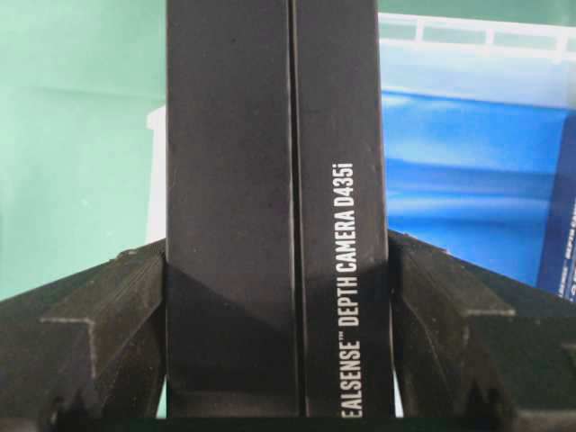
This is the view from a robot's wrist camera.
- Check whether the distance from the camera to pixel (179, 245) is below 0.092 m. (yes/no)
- No.
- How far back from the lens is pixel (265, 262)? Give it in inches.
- The depth is 4.9 in.
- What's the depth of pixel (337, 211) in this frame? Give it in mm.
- Maybe 122 mm.
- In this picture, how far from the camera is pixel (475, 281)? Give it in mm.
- Looks like 106 mm.
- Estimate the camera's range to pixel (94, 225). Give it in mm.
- Roughly 467 mm from the viewpoint.
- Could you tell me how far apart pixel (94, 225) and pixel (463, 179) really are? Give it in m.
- Just about 0.284 m.
